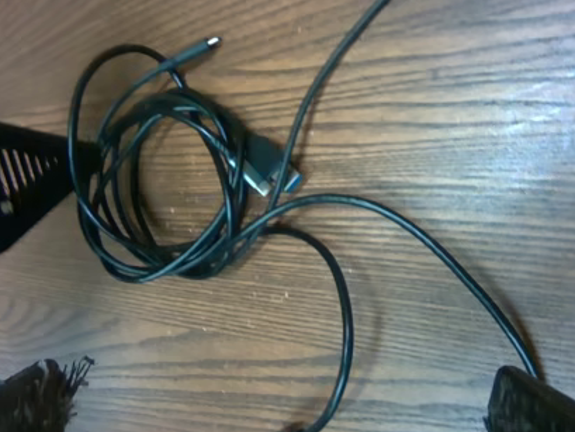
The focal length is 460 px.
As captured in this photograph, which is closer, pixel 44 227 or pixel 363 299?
pixel 363 299

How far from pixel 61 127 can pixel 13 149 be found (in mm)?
145

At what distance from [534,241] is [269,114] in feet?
0.50

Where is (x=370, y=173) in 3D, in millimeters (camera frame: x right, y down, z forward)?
(43, -22, 234)

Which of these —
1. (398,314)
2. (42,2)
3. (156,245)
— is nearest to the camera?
(398,314)

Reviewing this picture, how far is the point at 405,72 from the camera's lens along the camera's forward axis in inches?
8.74

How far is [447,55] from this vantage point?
0.694 feet

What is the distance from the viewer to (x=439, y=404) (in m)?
0.22

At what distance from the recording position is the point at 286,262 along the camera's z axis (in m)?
0.26

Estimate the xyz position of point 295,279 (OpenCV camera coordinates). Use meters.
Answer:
(0.005, 0.036, 0.260)

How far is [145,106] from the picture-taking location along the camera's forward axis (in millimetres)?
294

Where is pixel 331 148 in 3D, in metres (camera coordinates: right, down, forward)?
(0.023, -0.036, 0.244)

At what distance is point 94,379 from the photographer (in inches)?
14.16

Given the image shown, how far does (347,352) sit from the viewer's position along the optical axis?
0.781 feet

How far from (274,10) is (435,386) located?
0.22 meters

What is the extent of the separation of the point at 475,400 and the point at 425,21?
0.18 metres

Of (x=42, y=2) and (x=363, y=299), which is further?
(x=42, y=2)

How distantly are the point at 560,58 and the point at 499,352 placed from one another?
0.13 meters

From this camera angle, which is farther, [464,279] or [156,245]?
[156,245]

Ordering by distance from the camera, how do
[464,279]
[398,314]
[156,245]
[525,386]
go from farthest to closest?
1. [156,245]
2. [398,314]
3. [464,279]
4. [525,386]

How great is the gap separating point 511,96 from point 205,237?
6.74 inches

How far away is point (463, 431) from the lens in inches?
8.64

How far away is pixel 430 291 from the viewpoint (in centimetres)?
22.3
